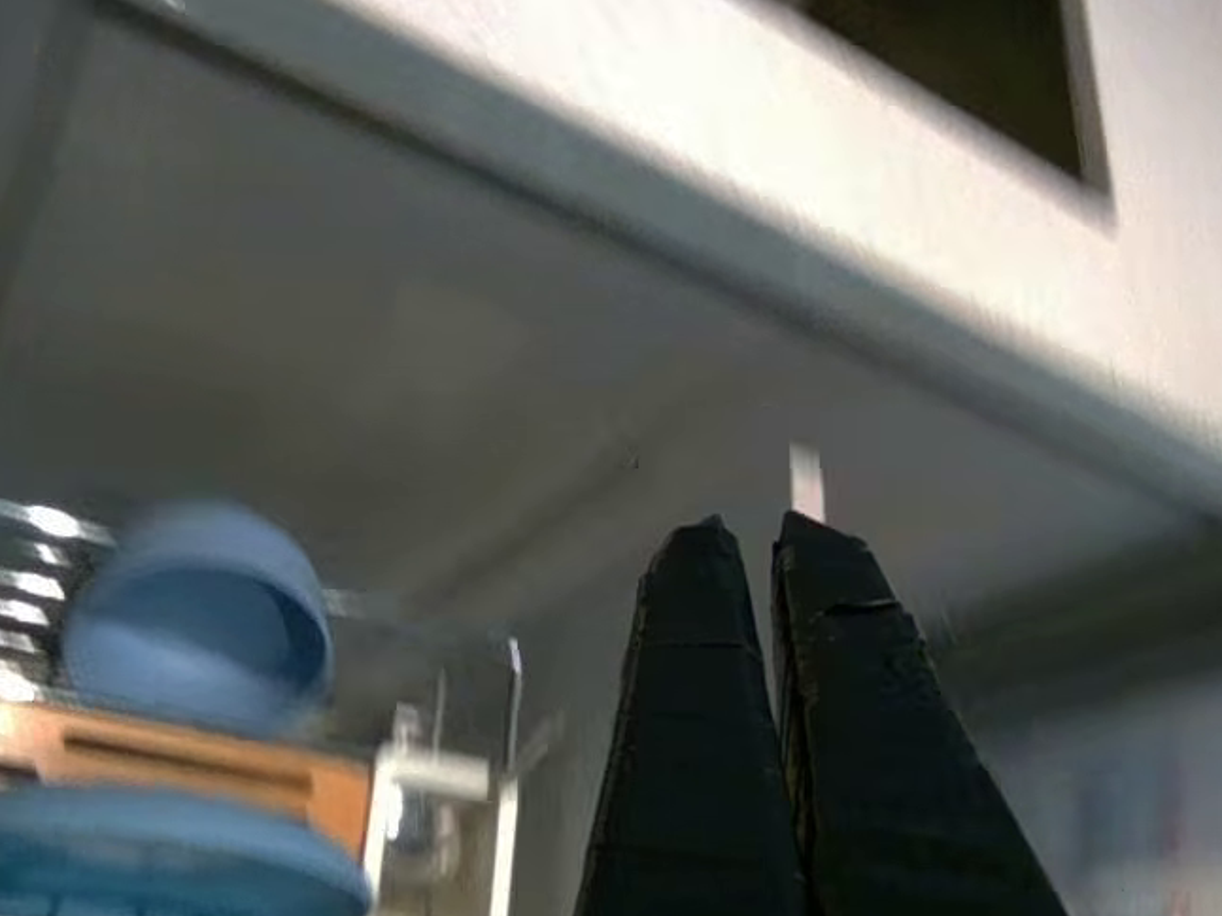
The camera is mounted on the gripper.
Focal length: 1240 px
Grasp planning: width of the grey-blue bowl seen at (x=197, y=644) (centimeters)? 10.0 centimetres
